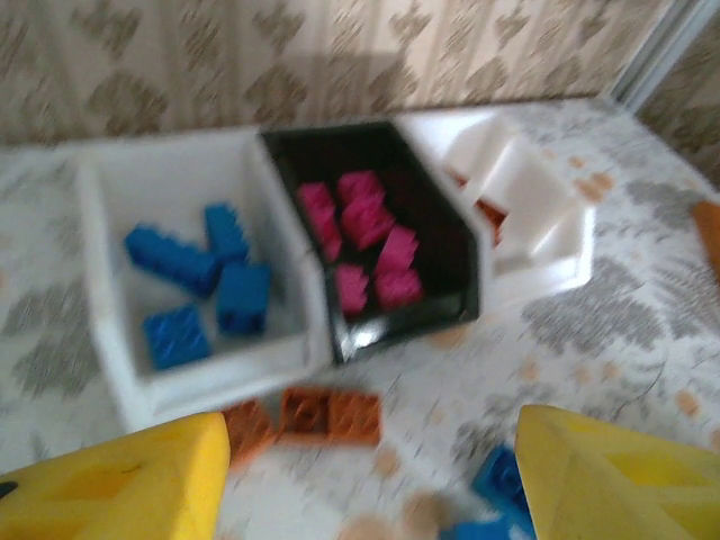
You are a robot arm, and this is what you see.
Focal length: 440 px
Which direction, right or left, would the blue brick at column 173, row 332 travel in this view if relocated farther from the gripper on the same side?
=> left
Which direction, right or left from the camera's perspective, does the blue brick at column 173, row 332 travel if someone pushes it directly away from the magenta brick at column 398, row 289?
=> left
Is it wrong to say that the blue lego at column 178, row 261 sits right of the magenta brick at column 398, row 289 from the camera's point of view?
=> yes
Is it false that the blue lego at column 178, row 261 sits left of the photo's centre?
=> no
